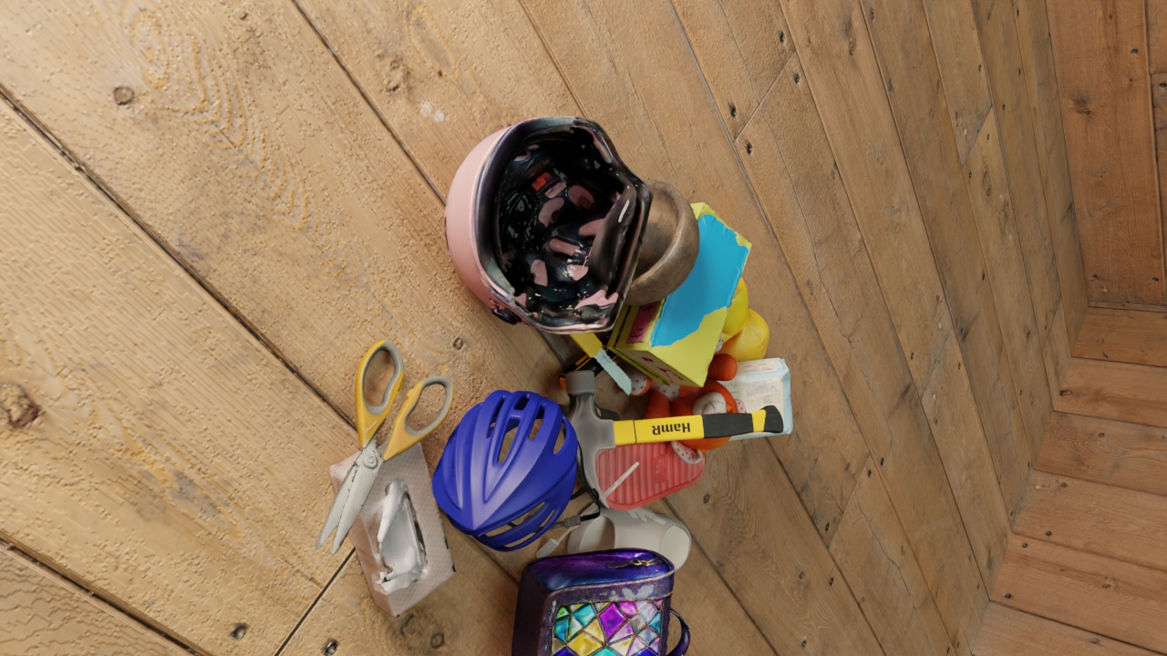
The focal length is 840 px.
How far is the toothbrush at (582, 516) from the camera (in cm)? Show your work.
Edges: (535, 557), (638, 462)
Physical size across the view ≈ 18.0 cm
Size in pixels = √((638 - 535)² + (557 - 462)²) = 140 px
Depth = focal length · physical size / size in pixels = 840 · 18.0 / 140 = 108.0 cm
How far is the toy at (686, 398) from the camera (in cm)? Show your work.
Edges: (717, 352), (717, 448)
Physical size across the view ≈ 13.5 cm
Size in pixels = 448 - 352 = 96 px
Depth = focal length · physical size / size in pixels = 840 · 13.5 / 96 = 118.1 cm
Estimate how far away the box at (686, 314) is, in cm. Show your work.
Edges: (737, 233), (646, 375)
Physical size across the view ≈ 22.3 cm
Size in pixels = √((737 - 646)² + (375 - 233)²) = 169 px
Depth = focal length · physical size / size in pixels = 840 · 22.3 / 169 = 110.8 cm
